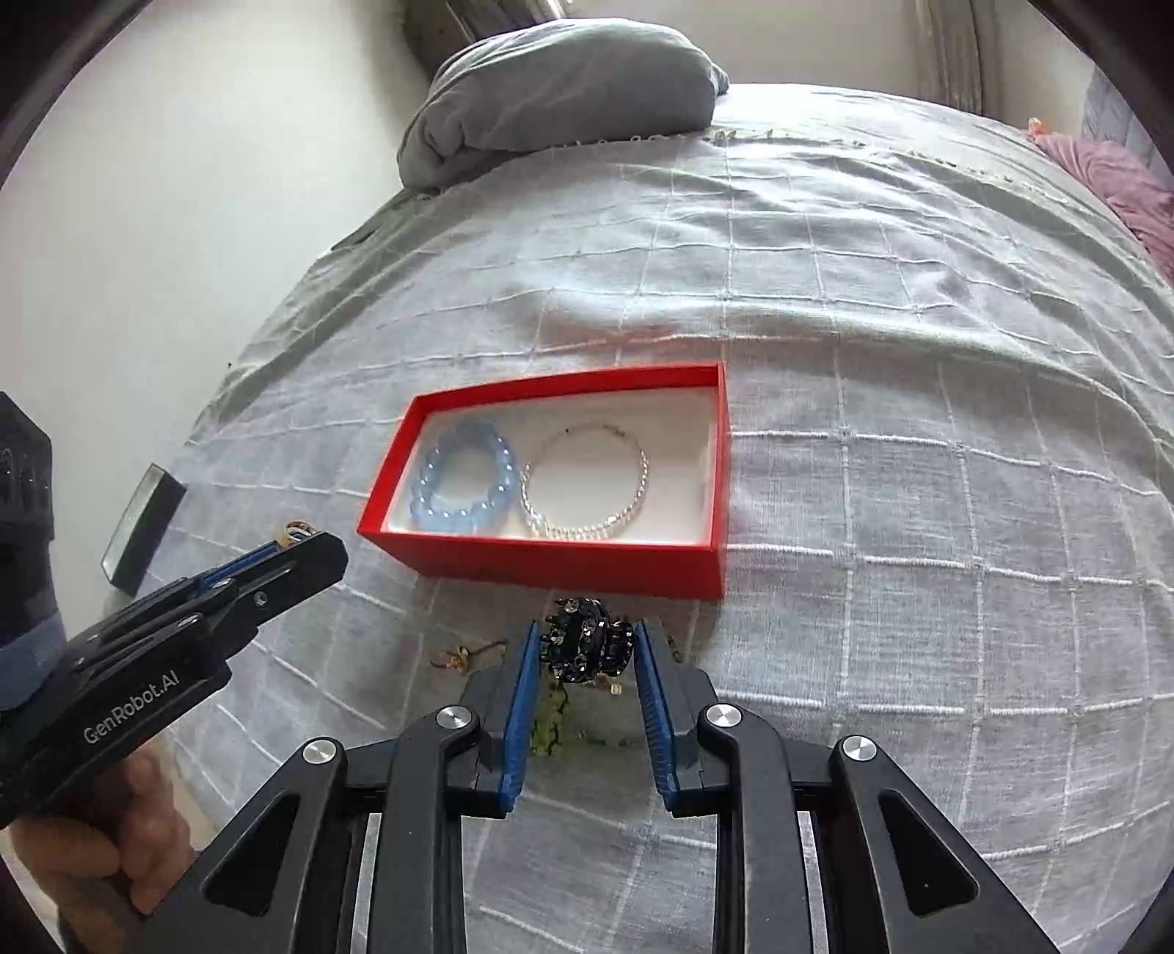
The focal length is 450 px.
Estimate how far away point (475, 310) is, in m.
0.384
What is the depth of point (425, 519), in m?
0.225
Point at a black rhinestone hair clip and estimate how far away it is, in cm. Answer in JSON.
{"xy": [585, 643], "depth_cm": 12.6}
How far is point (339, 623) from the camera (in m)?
0.261
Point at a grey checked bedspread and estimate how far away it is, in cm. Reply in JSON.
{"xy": [943, 339], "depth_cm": 20.3}
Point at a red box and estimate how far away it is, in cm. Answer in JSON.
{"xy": [687, 571], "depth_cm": 17.3}
